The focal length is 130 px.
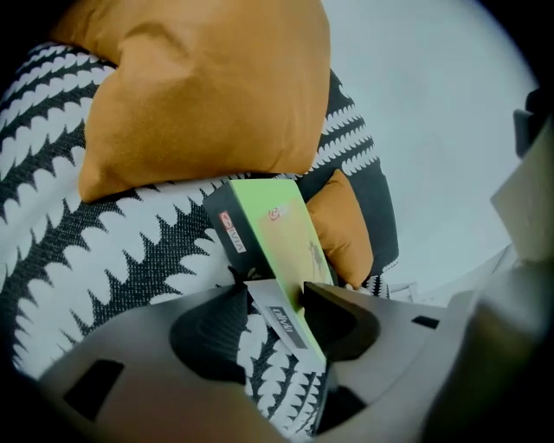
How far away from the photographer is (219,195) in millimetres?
76

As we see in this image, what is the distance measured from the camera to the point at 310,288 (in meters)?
0.081

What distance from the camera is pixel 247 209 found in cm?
7.8

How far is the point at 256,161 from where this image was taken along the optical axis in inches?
5.95

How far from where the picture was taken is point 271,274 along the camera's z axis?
0.083 metres

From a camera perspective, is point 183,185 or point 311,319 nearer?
point 311,319

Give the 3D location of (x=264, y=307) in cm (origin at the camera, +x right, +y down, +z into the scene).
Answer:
(-1.0, 7.1, 9.5)

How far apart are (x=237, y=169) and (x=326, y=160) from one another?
0.291 metres

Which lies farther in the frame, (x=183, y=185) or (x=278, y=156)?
(x=278, y=156)

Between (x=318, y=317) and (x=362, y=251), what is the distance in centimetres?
35.6

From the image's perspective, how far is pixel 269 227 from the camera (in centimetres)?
9.4

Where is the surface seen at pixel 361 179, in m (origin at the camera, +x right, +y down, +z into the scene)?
(0.261, -0.128, 0.350)

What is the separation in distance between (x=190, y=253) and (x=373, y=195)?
49.4cm

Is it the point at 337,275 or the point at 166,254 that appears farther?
the point at 337,275

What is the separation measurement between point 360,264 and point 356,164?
0.988 ft

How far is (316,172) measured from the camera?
35.8 centimetres

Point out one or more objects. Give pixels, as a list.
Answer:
- book [274, 227]
- patterned sofa [104, 260]

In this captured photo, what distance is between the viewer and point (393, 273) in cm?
60.8
